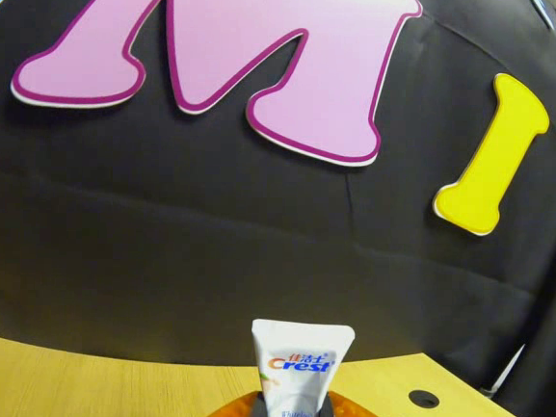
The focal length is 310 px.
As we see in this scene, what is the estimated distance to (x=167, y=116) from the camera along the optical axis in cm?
26.4

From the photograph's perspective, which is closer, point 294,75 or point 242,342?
point 294,75

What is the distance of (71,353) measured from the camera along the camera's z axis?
31.1 cm

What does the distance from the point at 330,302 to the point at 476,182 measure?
0.29 metres

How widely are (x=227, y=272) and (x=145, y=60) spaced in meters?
0.27

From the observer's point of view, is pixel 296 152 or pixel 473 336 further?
pixel 473 336

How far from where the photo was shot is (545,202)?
0.45m

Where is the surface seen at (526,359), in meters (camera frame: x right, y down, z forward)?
(0.565, 0.357, 0.443)

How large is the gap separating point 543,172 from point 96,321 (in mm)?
783

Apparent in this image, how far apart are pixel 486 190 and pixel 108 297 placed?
540 mm

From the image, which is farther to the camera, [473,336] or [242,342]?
[473,336]

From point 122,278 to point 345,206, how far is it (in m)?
0.27

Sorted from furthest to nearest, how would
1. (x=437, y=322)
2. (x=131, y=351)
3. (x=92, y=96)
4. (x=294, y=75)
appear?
(x=437, y=322) > (x=131, y=351) > (x=294, y=75) > (x=92, y=96)

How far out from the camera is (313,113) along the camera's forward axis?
297 mm

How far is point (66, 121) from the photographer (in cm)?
23.1

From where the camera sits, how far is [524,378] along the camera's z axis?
16.69 inches

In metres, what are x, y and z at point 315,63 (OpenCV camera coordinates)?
(0.034, -0.169, 0.278)

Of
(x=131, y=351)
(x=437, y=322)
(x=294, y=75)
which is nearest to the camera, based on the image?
(x=294, y=75)

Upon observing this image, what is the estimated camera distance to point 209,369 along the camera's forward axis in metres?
0.37

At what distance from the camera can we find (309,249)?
13.73 inches

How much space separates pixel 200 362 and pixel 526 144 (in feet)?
2.15

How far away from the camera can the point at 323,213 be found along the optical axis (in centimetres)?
34.1

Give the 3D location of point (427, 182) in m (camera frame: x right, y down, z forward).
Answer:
(0.190, -0.044, 0.365)
